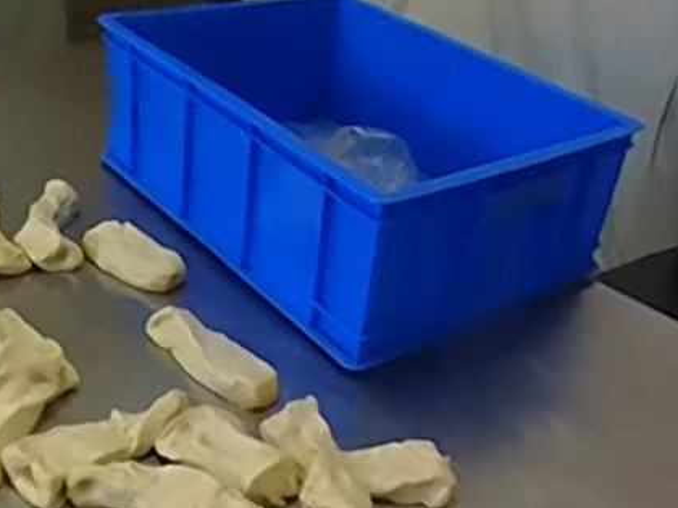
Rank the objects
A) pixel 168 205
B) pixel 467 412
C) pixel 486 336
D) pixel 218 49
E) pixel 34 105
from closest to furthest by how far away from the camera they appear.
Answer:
pixel 467 412 < pixel 486 336 < pixel 168 205 < pixel 218 49 < pixel 34 105

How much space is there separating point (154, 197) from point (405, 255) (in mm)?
367

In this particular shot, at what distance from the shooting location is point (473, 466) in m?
0.725

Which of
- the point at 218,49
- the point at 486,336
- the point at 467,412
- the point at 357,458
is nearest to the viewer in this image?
the point at 357,458

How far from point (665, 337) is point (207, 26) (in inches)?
25.24

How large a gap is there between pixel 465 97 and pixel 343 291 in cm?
36.5

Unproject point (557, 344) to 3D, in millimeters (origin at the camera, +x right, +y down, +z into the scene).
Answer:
(204, 84, 882)

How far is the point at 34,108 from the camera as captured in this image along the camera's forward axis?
254.0cm

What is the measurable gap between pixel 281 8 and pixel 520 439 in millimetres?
634

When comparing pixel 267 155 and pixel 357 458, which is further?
pixel 267 155

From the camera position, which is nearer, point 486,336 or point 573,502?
point 573,502

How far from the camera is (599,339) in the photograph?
89.4 cm

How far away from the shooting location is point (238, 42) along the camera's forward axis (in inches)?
45.71

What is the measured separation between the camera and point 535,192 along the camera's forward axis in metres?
0.859

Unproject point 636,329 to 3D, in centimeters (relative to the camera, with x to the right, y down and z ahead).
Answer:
(28.6, 7.3, 91.0)

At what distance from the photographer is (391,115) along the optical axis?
1150 millimetres

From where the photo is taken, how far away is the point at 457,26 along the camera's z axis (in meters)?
1.814

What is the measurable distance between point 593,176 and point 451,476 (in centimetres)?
35.0

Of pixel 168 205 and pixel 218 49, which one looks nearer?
pixel 168 205

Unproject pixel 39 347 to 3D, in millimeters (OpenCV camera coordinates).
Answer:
(-235, 73, 735)

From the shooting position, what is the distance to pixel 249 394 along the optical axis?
2.506 feet

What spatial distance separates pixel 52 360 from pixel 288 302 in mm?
244

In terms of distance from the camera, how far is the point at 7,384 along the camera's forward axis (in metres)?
0.716
